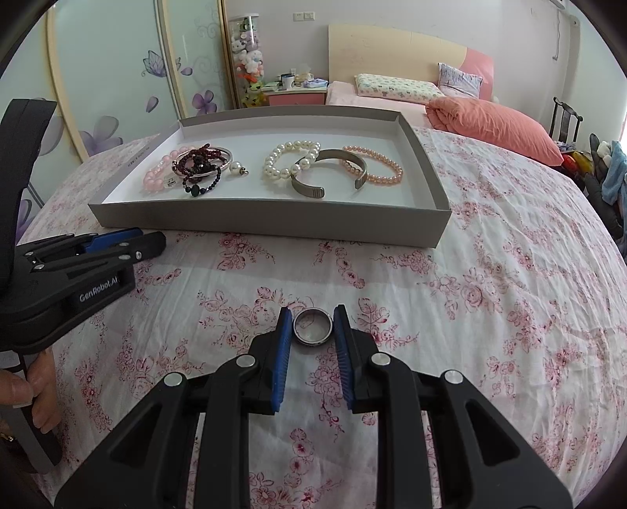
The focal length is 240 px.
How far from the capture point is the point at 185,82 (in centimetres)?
111.7

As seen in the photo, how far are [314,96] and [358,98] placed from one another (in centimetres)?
38.9

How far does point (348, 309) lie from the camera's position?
13.1 centimetres

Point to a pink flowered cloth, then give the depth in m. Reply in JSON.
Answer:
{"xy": [490, 313], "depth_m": 0.121}

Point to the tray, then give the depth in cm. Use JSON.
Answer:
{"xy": [267, 219], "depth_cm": 15.3}

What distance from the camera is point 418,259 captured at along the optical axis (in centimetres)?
15.1

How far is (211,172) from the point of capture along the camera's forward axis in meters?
0.22

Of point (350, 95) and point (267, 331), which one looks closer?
point (267, 331)

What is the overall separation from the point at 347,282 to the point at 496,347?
0.343 ft

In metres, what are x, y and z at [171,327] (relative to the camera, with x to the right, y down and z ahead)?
(-0.087, 0.045, 0.125)

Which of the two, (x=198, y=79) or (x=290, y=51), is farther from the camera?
(x=290, y=51)

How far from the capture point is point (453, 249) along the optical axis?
15.5 centimetres

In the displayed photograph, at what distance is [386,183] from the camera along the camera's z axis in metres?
0.20

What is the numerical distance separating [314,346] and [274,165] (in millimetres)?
173

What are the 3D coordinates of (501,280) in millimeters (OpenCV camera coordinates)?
(136, 19, 135)

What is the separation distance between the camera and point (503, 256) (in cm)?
14.7

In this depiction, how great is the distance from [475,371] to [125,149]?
1.977 feet

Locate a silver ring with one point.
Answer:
[312,332]

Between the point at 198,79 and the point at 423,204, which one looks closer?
the point at 423,204

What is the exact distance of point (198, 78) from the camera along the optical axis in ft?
4.08
